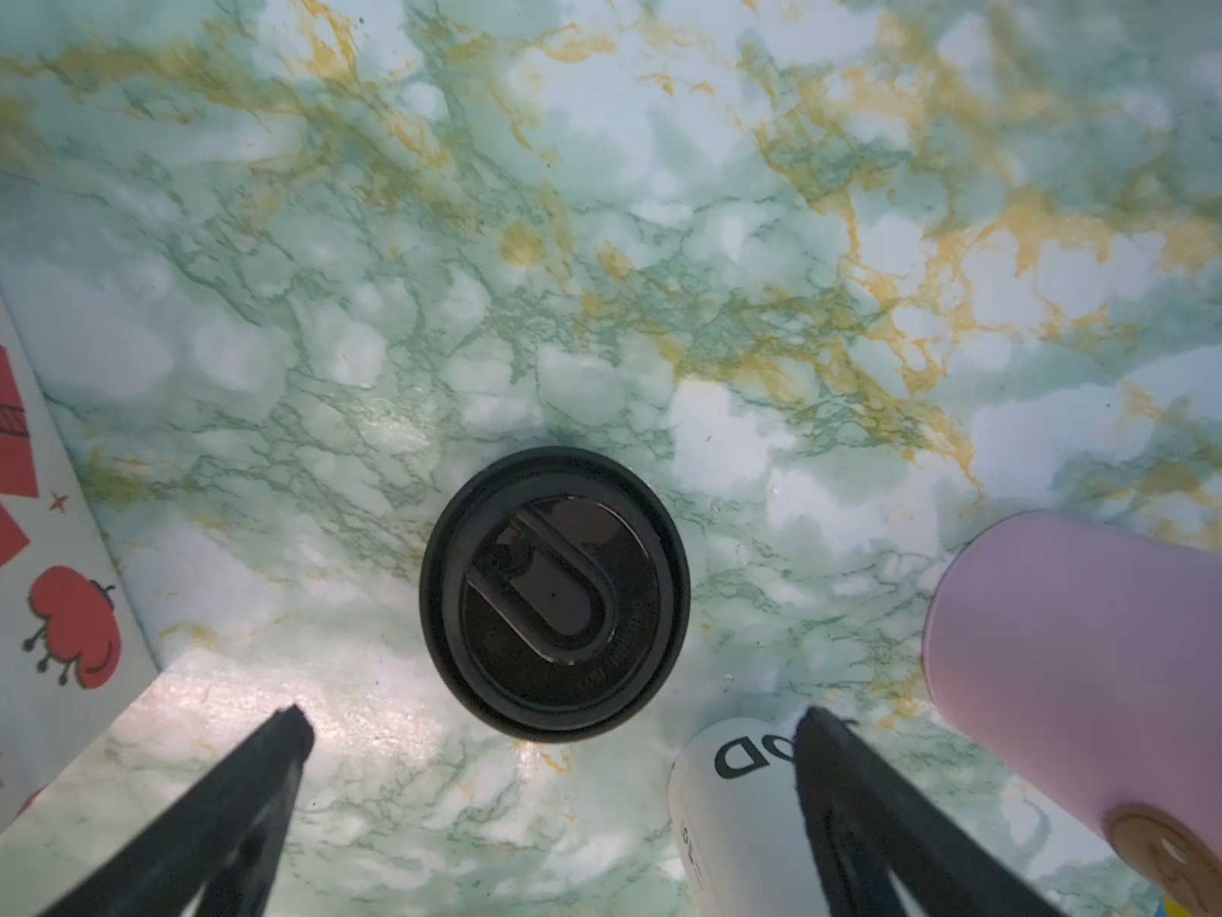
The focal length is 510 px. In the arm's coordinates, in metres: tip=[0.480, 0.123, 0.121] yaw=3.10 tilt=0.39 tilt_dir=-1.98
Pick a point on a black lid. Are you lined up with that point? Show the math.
Black lid: pixel (554, 581)
Where the gripper would land: (511, 604)
Offset right in the picture ≈ 0.013 m
Offset up in the picture ≈ 0.007 m
Picture right, in the arm's axes = (cos(yaw), sin(yaw)) = (cos(3.10), sin(3.10)) = (-0.999, 0.042)
Picture up, in the arm's axes = (-sin(yaw), cos(yaw)) = (-0.042, -0.999)
Move = offset right · picture right + offset up · picture up = 0.013 · (-0.999, 0.042) + 0.007 · (-0.042, -0.999) = (-0.013, -0.006) m
Goal = tip + move = (0.480, 0.123) + (-0.013, -0.006) = (0.467, 0.117) m
Length of the move = √((-0.013)² + (-0.006)²) = 0.014 m
Lined up (within 0.02 m)? 0.014 < 0.02, so yes
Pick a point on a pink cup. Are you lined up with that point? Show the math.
Pink cup: pixel (1083, 622)
Where the gripper would land: (511, 604)
Offset right in the picture ≈ 0.198 m
Offset up in the picture ≈ -0.015 m
Picture right, in the arm's axes = (cos(yaw), sin(yaw)) = (cos(3.10), sin(3.10)) = (-0.999, 0.042)
Picture up, in the arm's axes = (-sin(yaw), cos(yaw)) = (-0.042, -0.999)
Move = offset right · picture right + offset up · picture up = 0.198 · (-0.999, 0.042) + (-0.015) · (-0.042, -0.999) = (-0.197, 0.023) m
Goal = tip + move = (0.480, 0.123) + (-0.197, 0.023) = (0.283, 0.146) m
Length of the move = √((-0.197)² + 0.023²) = 0.198 m
Lined up (within 0.02 m)? 0.198 ≥ 0.02, so no
